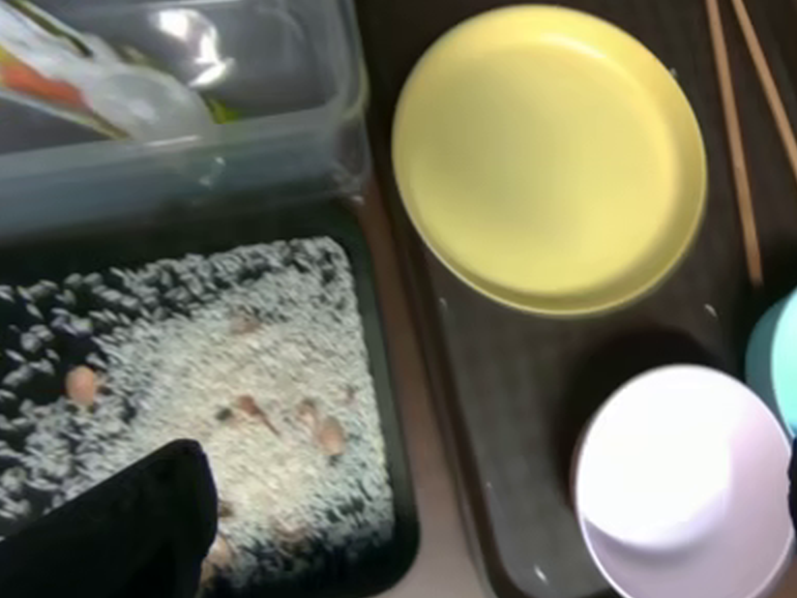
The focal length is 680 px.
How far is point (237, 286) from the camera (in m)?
0.35
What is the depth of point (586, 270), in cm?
39.0
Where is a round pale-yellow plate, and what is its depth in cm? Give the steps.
Location: (547, 139)
Edges: (394, 161), (704, 161)
Apparent size = 704 - 394 = 310 px
Physical size ~ 18.3 cm
Distance = focal length * physical size / apparent size = 680 * 18.3 / 310 = 40.1 cm
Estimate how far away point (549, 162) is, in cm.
40.1
